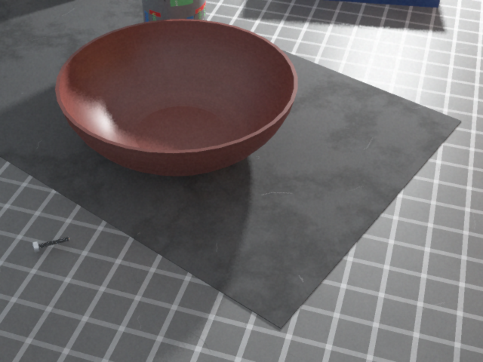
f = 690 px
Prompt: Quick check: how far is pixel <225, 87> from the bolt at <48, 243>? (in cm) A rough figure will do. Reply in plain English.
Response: Close to 22cm.

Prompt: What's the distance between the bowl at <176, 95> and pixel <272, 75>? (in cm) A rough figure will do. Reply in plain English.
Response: My estimate is 9cm.

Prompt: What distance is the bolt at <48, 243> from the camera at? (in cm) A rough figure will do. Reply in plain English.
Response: About 49cm from the camera.

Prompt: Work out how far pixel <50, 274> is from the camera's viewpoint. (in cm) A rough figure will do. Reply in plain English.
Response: The camera is 47cm from pixel <50, 274>.

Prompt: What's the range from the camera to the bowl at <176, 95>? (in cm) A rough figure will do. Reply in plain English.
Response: Estimated at 62cm.

